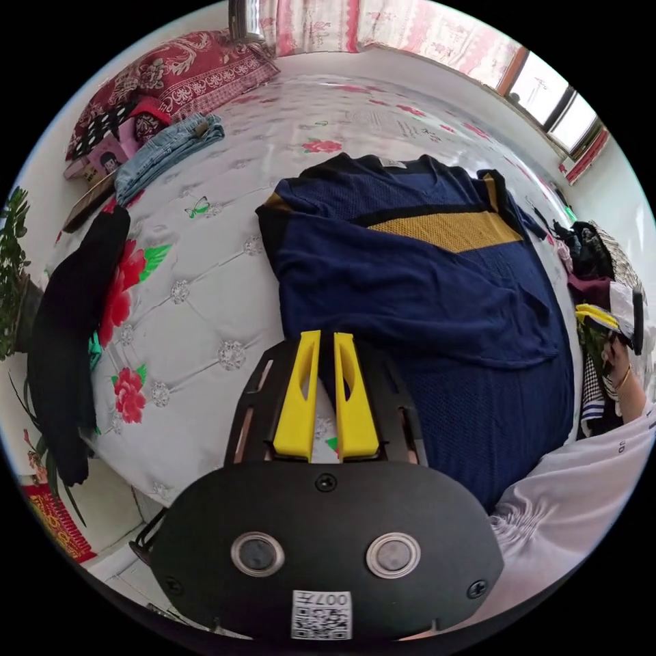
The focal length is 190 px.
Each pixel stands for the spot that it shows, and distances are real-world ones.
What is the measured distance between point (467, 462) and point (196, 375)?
38.6 cm

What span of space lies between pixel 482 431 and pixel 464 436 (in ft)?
0.134

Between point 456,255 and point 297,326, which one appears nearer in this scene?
point 297,326

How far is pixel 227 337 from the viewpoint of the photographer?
8.60 inches

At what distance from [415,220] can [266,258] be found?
25.2 centimetres

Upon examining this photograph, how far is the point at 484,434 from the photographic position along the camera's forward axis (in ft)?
0.676

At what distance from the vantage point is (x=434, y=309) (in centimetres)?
23.4

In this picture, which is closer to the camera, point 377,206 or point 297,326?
point 297,326

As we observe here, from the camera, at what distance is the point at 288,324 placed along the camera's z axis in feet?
0.693

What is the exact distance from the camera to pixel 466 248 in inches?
10.74

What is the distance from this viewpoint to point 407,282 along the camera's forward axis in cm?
24.1

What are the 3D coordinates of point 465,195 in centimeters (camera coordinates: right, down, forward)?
(31.5, -32.2, 31.1)

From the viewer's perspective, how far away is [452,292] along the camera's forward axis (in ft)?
0.797

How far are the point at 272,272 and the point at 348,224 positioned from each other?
0.412ft

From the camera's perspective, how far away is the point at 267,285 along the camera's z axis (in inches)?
9.27

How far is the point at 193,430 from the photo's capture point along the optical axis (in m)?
0.188

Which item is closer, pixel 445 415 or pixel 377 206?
pixel 445 415

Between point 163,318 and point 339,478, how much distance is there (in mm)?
303

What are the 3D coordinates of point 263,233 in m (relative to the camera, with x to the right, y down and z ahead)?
(-0.095, -0.141, 0.239)

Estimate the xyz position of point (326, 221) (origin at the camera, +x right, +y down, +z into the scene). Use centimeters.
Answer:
(-0.6, -15.8, 24.4)

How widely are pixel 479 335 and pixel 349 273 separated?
205 millimetres
